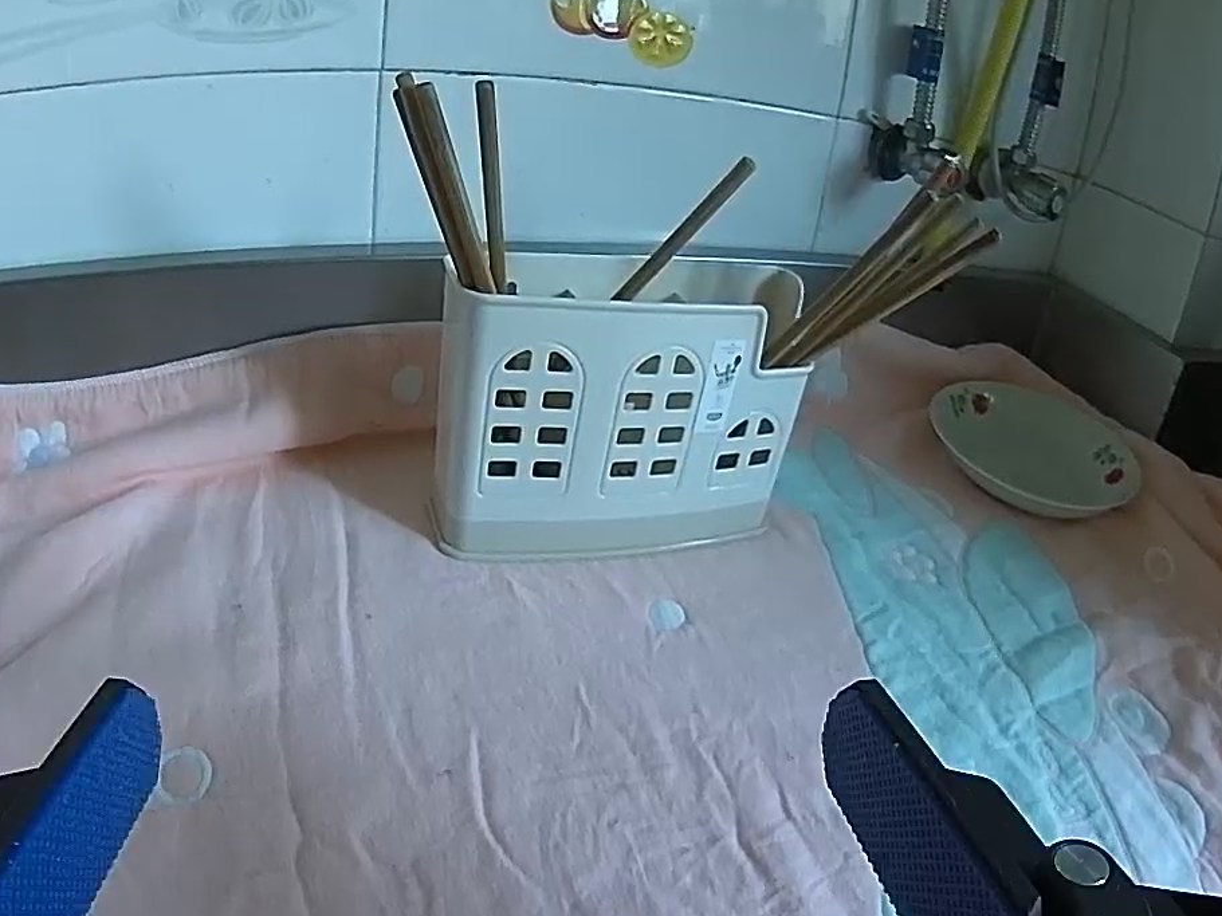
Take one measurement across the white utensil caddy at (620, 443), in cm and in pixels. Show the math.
Physical size ≈ 15.5 cm
Edge pixels: (618, 552), (625, 256)
Size in the image = √((625 − 618)² + (552 − 256)²) = 296 px
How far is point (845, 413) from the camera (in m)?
0.593
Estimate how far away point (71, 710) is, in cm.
29.8
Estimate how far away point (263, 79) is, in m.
0.418
